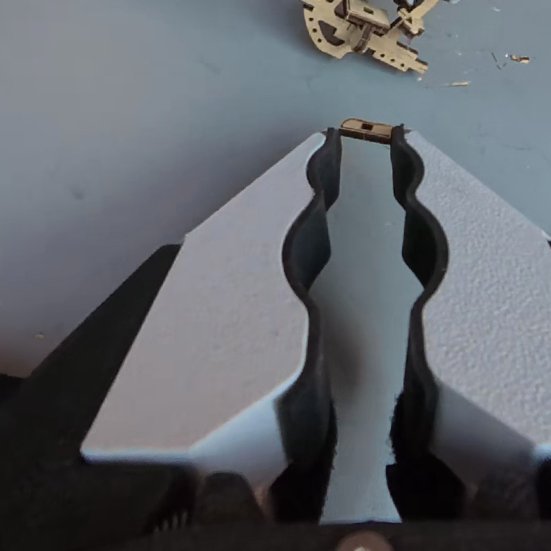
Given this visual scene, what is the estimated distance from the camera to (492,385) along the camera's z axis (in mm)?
71

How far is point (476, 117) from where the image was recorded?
180 millimetres

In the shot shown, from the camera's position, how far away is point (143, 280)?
3.71 inches

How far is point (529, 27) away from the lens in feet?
0.633

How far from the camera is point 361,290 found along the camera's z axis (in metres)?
0.161

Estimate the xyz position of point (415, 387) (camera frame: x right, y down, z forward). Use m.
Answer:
(0.020, 0.015, 0.076)

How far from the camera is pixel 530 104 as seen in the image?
18.4cm

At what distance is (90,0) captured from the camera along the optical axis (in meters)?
0.171

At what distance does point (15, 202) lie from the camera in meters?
0.155

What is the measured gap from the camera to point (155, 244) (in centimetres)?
15.7
